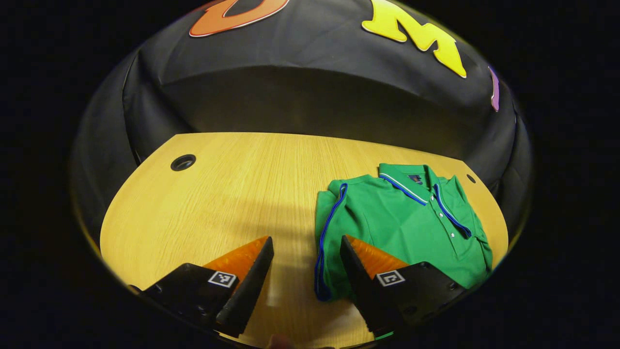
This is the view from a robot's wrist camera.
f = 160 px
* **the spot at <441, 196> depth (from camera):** 0.208 metres
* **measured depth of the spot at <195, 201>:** 0.171 metres
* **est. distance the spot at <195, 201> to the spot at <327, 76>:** 0.331 metres
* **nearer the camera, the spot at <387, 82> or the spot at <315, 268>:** the spot at <315, 268>
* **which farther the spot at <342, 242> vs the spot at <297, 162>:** the spot at <297, 162>
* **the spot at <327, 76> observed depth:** 0.239 metres
